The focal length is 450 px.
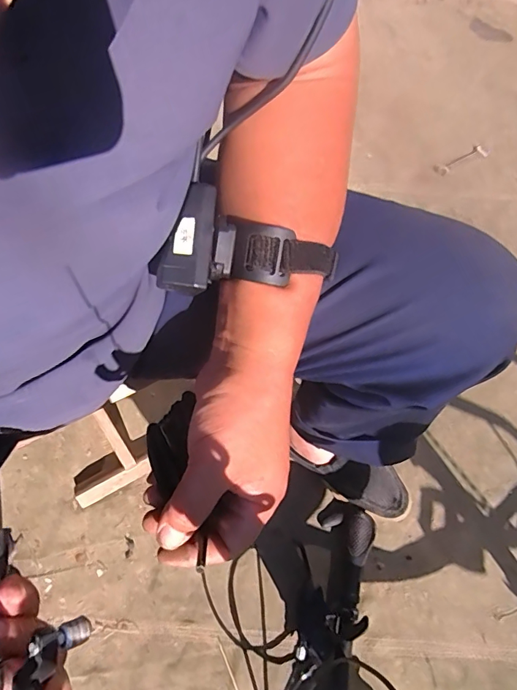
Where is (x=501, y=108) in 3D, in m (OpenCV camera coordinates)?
(0.661, -0.645, 1.241)

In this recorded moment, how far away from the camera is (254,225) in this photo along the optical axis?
29.1cm

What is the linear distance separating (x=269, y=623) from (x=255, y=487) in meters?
0.47

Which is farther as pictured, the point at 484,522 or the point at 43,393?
the point at 484,522

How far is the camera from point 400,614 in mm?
629

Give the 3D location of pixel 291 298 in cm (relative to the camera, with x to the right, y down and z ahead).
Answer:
(2.1, -2.9, 28.5)

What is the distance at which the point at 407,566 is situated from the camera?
0.66 metres

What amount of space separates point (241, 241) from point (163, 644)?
1.956 feet

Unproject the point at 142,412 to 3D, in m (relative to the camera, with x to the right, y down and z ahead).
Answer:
(-0.202, 0.118, 0.773)

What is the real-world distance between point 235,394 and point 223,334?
0.170 ft

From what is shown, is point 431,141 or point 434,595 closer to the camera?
point 434,595

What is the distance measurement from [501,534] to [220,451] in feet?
2.08

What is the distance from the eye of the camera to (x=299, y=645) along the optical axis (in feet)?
1.95

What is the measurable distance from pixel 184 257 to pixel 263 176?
0.244 feet

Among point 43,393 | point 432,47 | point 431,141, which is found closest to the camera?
point 43,393

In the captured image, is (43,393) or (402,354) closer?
(43,393)

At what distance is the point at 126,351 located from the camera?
0.33 metres

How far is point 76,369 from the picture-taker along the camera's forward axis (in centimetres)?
29.3

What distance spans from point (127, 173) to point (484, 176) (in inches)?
42.08

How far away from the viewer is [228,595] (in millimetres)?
638

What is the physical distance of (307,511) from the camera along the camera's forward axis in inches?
27.36

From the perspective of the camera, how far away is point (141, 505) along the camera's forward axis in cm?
69.0

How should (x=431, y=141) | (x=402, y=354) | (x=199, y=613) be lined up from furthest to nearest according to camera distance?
(x=431, y=141), (x=199, y=613), (x=402, y=354)
